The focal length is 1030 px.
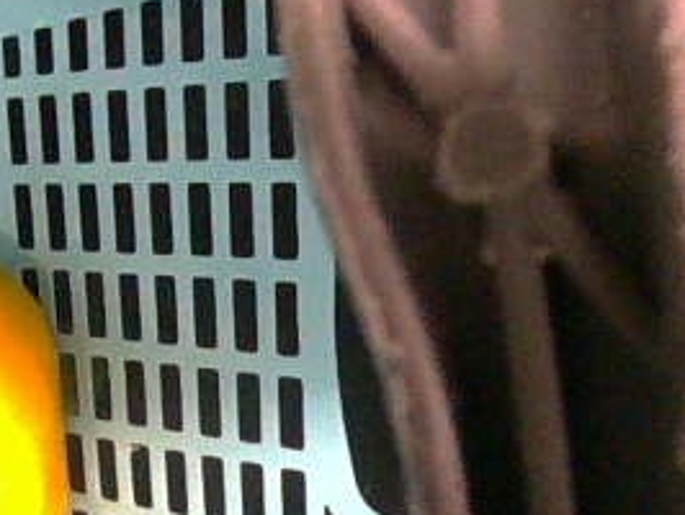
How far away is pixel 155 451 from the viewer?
31.0 centimetres

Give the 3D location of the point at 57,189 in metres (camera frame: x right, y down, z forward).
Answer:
(-0.087, -0.020, 0.320)

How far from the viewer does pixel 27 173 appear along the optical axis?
1.066 feet

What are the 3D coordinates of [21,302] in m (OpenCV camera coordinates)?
(-0.096, 0.014, 0.311)

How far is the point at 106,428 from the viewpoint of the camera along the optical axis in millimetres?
320

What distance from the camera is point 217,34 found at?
0.278 meters

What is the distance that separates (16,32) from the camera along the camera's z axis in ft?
1.043

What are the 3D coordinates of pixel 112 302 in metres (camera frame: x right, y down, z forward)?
(-0.069, 0.014, 0.313)

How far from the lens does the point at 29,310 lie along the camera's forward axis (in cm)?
31.3

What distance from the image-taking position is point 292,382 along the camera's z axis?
0.912ft

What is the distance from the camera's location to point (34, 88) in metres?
0.318

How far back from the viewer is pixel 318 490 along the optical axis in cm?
27.6
